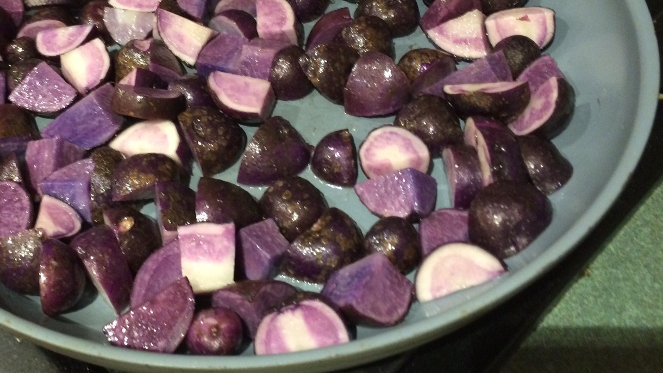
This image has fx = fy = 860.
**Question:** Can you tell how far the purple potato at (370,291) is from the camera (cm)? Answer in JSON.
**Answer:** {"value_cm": 32}

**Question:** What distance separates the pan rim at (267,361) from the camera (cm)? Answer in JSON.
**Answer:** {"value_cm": 28}

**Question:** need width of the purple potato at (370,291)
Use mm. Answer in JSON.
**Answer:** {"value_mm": 28}

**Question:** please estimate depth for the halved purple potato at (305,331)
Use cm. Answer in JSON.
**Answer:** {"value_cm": 31}

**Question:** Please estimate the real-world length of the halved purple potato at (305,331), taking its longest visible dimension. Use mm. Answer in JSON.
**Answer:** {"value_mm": 33}

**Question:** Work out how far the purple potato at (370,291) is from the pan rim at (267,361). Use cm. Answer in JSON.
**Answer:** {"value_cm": 6}

